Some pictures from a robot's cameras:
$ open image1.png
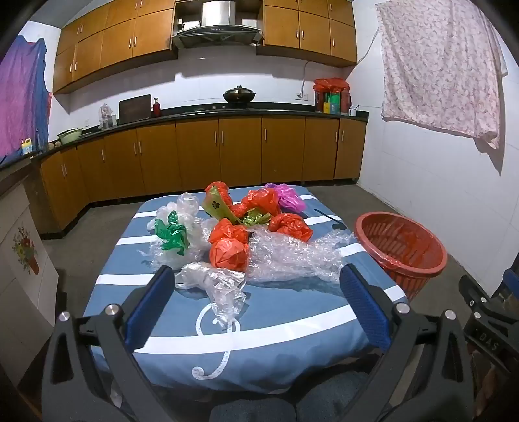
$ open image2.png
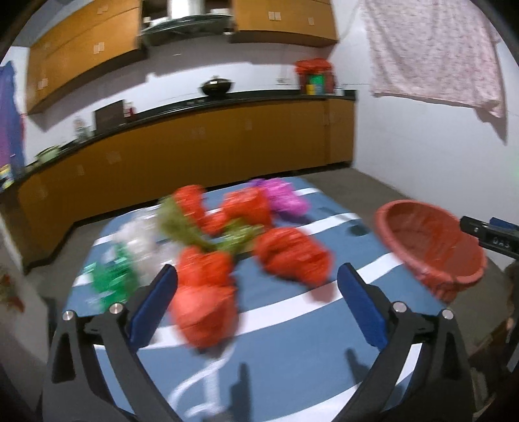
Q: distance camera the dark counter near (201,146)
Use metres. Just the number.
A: 1.499
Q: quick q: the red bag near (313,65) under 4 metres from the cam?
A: Yep.
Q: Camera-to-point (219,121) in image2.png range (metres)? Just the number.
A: 1.444
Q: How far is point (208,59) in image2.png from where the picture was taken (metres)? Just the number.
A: 1.560
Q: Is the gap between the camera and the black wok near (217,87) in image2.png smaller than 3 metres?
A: Yep.
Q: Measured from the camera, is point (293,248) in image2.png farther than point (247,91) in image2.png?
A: Nope.
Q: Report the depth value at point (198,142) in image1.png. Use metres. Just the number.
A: 1.601
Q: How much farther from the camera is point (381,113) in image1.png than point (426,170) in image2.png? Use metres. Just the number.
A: 0.438
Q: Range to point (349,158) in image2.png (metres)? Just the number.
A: 1.941
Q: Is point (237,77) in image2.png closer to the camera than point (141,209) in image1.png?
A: Nope.
